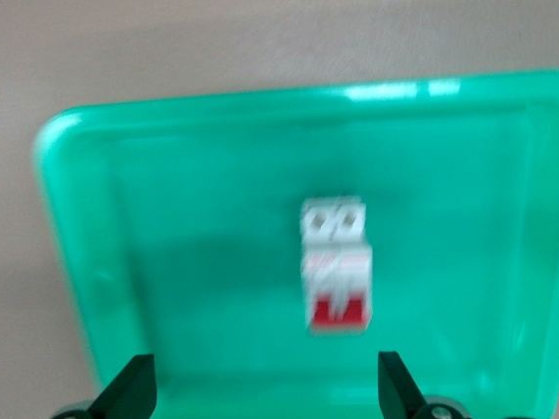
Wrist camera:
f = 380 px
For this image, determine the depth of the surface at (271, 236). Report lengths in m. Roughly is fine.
~0.27 m

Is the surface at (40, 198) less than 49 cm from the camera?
yes

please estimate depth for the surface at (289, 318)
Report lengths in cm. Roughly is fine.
~29 cm

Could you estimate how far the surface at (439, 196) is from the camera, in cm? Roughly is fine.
~25 cm

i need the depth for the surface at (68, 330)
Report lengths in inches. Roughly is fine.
~12 in

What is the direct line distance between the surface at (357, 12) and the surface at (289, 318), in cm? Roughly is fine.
~21 cm

